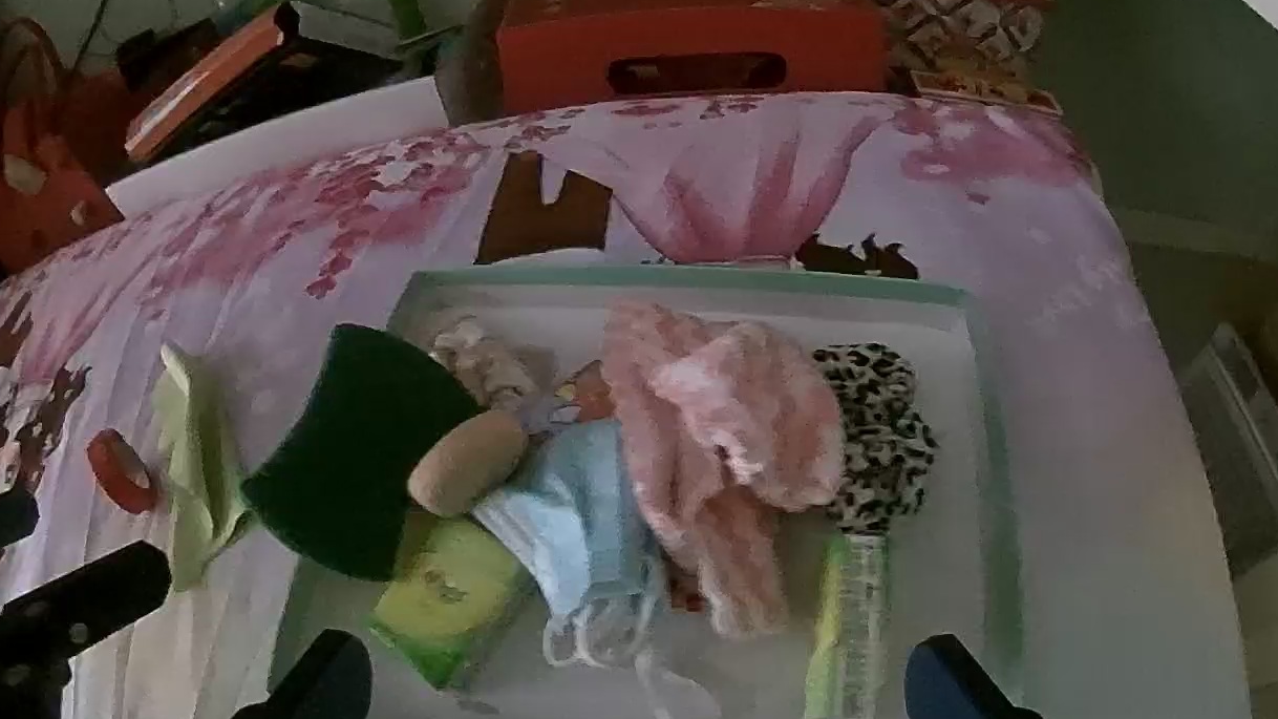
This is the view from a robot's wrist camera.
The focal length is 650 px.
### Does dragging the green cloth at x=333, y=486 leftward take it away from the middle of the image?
yes

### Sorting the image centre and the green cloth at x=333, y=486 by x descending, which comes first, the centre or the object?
the centre

